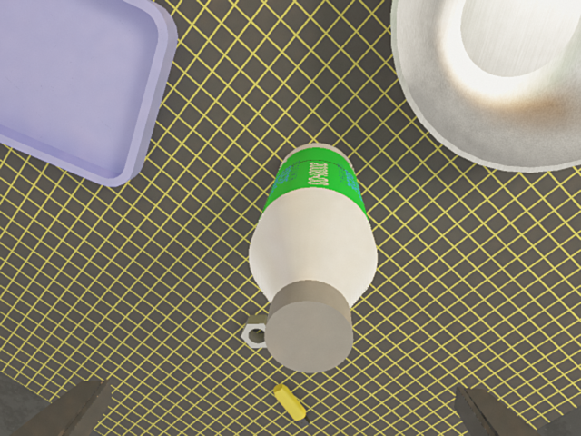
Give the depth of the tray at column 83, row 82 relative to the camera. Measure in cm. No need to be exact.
It's 28 cm away.
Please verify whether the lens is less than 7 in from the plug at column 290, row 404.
Nope
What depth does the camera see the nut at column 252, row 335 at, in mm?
Its depth is about 348 mm.
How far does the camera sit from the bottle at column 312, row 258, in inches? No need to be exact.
Roughly 6 in.
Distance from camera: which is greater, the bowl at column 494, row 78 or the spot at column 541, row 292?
That would be the spot at column 541, row 292.
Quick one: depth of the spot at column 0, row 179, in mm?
Roughly 315 mm.
